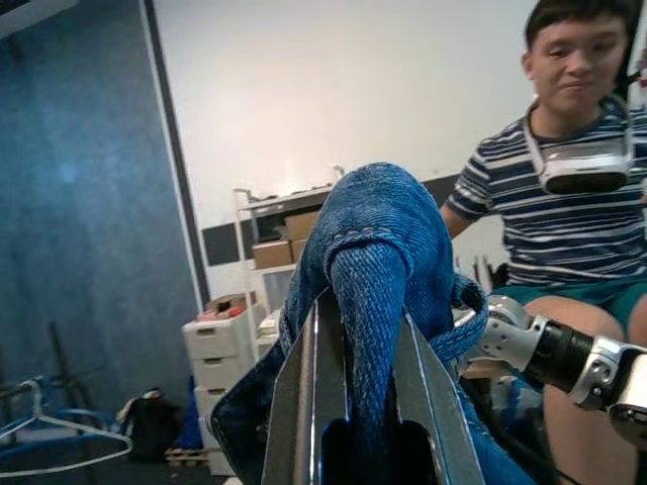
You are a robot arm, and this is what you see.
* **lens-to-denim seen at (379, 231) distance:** 8.6 cm
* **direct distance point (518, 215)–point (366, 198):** 95.7 cm
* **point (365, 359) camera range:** 6.9 cm
